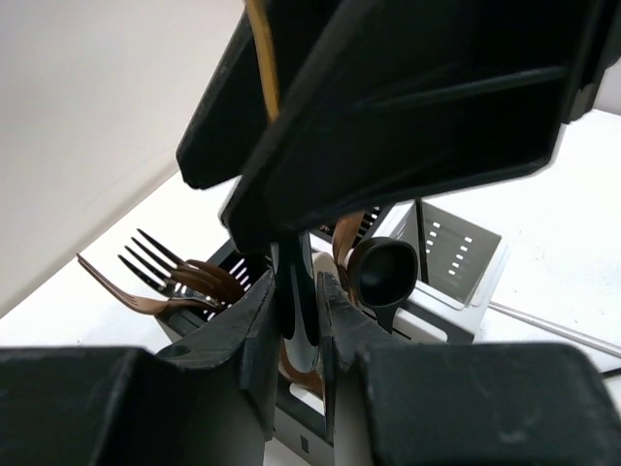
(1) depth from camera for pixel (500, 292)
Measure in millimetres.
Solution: about 416 millimetres
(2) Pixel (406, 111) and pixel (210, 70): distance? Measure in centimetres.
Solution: about 51.8 centimetres
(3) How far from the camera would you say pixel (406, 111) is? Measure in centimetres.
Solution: about 8.2 centimetres
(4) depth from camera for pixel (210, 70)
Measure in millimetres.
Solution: about 528 millimetres
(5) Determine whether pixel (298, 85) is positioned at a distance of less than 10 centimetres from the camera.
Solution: yes
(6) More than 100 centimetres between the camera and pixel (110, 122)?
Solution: no
